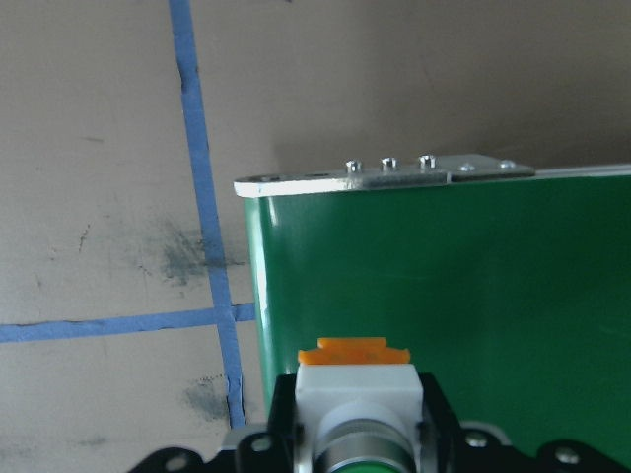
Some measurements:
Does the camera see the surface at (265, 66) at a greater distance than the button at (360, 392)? Yes.
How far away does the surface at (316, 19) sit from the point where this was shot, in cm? I'd say 22.3 cm.
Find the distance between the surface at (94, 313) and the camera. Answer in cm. 25.8 cm, roughly.
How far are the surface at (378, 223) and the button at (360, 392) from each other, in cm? Somewhere around 6.6 cm.
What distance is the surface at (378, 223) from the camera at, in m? Roughly 0.175 m from the viewpoint.
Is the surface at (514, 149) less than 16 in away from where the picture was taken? Yes.
